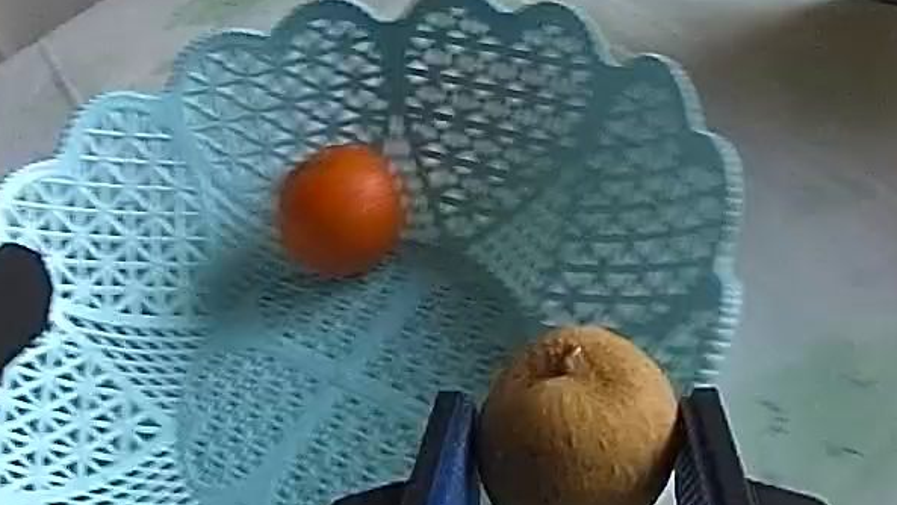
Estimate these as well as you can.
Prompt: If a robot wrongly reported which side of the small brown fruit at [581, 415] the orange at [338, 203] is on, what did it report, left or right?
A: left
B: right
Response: B: right

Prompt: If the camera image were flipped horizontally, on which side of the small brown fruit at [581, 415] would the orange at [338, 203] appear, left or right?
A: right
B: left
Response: A: right

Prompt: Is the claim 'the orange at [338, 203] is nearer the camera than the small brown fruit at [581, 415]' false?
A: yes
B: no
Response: A: yes

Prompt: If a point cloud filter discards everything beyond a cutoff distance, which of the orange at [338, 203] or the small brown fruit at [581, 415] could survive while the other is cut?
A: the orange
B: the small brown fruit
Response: B: the small brown fruit

